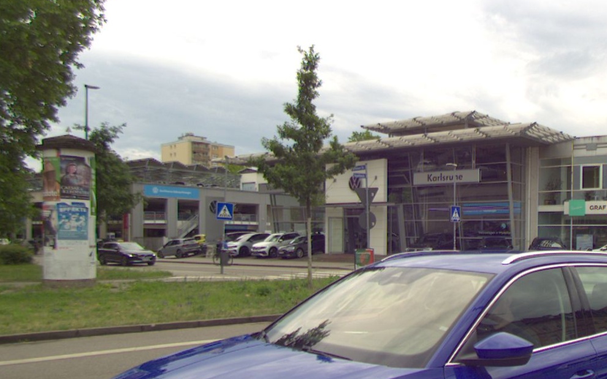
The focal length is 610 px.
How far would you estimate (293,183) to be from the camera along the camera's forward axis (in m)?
17.4

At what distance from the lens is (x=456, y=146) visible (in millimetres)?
37486

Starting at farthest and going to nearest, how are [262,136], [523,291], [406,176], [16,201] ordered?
[406,176] → [16,201] → [262,136] → [523,291]

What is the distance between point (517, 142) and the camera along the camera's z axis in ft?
115

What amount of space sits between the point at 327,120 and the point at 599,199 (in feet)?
72.7

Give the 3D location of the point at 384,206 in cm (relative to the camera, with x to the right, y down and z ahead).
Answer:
(535, 106, 3930)

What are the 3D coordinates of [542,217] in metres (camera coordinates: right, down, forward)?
(14.70, 1.60, 35.74)

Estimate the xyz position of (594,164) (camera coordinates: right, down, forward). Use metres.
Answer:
(18.74, -1.66, 37.23)

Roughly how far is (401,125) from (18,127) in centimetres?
2853

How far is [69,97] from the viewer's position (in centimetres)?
2942

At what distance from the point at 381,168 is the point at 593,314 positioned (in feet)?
117

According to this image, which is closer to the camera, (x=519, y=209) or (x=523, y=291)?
(x=523, y=291)

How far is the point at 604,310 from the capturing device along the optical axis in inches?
158

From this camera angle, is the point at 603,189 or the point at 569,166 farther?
the point at 569,166

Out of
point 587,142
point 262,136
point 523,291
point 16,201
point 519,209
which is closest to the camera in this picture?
point 523,291

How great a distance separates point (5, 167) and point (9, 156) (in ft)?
5.26

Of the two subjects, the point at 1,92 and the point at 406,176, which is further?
the point at 406,176

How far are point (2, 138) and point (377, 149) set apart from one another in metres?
20.9

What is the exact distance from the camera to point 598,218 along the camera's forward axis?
120ft

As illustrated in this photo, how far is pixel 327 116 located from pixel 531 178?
22459 millimetres

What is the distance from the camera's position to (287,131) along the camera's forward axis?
16969 mm

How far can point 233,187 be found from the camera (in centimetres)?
8057

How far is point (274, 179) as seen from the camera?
17076 mm
